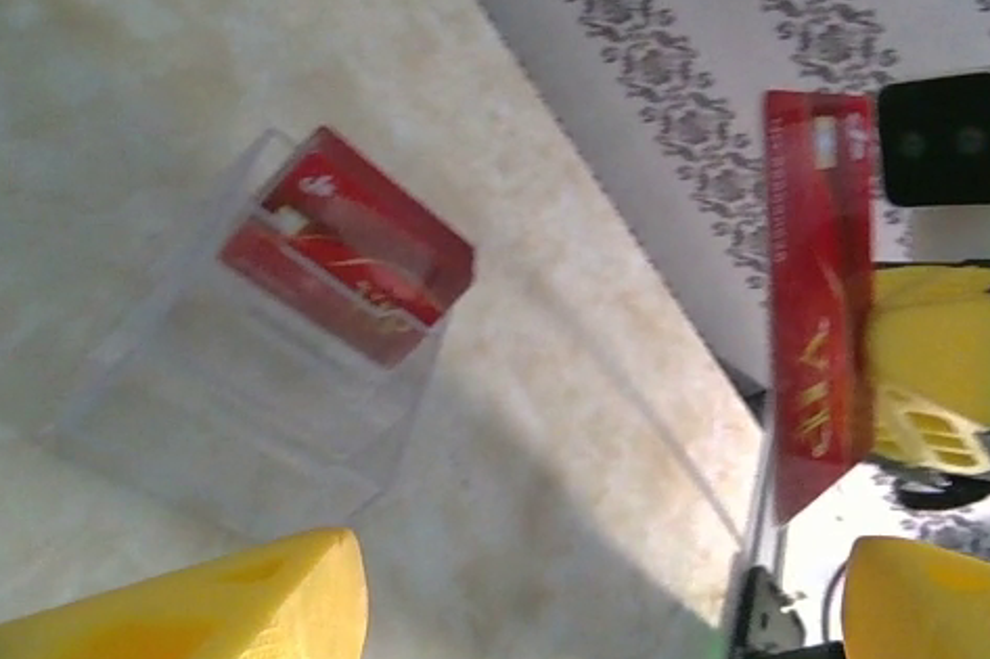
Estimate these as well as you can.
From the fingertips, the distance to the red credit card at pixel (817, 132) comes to 11.0 cm.
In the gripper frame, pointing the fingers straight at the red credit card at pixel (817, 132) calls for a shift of 4.4 cm to the right and 2.3 cm up.
